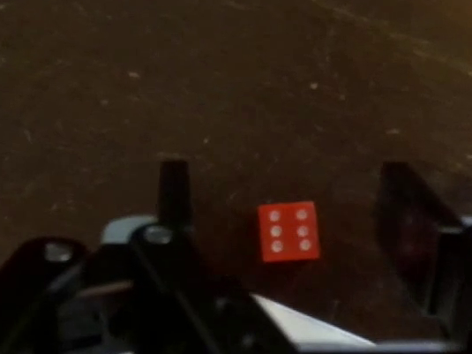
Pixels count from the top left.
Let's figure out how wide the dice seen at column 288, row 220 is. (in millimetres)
That'd be about 15 mm.
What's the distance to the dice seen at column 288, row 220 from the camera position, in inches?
Its depth is about 6.7 in.
